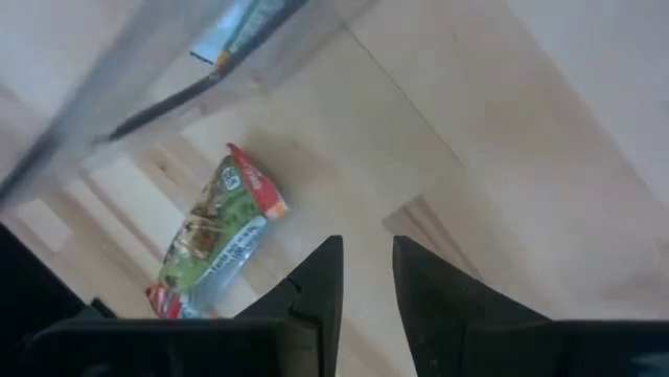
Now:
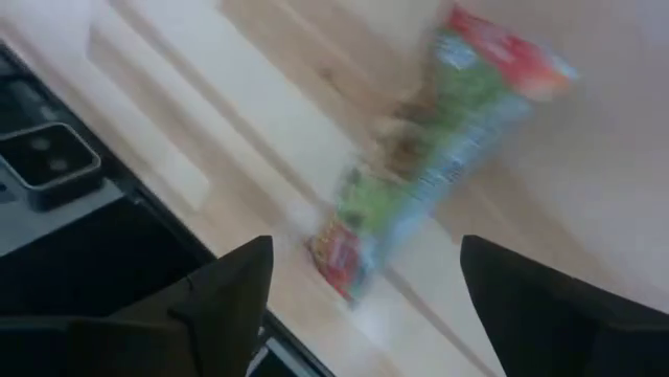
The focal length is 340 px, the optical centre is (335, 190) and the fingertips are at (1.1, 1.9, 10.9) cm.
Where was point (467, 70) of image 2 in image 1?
[234, 191]
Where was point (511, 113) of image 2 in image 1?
[260, 222]
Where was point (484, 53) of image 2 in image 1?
[246, 182]
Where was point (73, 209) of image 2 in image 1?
out of view
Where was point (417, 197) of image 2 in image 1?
[214, 266]
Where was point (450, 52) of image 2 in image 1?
[226, 177]
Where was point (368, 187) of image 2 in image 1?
[179, 258]
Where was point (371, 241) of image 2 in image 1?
[185, 294]
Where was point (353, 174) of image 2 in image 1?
[171, 247]
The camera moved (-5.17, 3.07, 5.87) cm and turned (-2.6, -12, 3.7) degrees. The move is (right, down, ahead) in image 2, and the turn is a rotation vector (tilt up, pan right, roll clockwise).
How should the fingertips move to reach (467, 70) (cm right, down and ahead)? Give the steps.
In image 1: (234, 191)
Lens distortion: small
Without the rotation = (234, 191) rotated by (2.6, 12, -3.7) degrees = (308, 180)
Disparity in x = 308 - 467 = -159 px
Pixels from centre = 308 - 335 = -27 px
Depth = (focal length * move right - pixels from centre * move ahead) / disparity = (340 * (-5.17) - (-27) * 5.87) / (-159) = (-1757.8 - (-158.49)) / (-159) = -1599.31 / (-159) = 10.1 cm
Right of the camera = (x - centre x) * depth / focal length = (467 - 335) * 10.1 / 340 = 3.9 cm
Down from the camera = (y - centre y) * depth / focal length = (70 - 190) * 10.1 / 340 = -3.6 cm
Offset = (right, down, depth) - fingertips = (3.9, -3.6, 10.1) - (1.1, 1.9, 10.9) = (2.8, -5.5, -0.8) cm
Between the fingers? no
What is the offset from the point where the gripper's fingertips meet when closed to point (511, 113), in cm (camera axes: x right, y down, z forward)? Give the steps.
In image 1: (260, 222)
Lens distortion: small
Without the rotation = (260, 222) rotated by (2.6, 12, -3.7) degrees = (334, 208)
Disparity in x = 334 - 511 = -177 px
Pixels from centre = 334 - 335 = -1 px
Depth = (focal length * move right - pixels from centre * move ahead) / disparity = (340 * (-5.17) - (-1) * 5.87) / (-177) = (-1757.8 - (-5.87)) / (-177) = -1751.93 / (-177) = 9.9 cm
Right of the camera = (x - centre x) * depth / focal length = (511 - 335) * 9.9 / 340 = 5.1 cm
Down from the camera = (y - centre y) * depth / focal length = (113 - 190) * 9.9 / 340 = -2.2 cm
Offset = (right, down, depth) - fingertips = (5.1, -2.2, 9.9) - (1.1, 1.9, 10.9) = (4.0, -4.1, -1.0) cm
Between the fingers? no
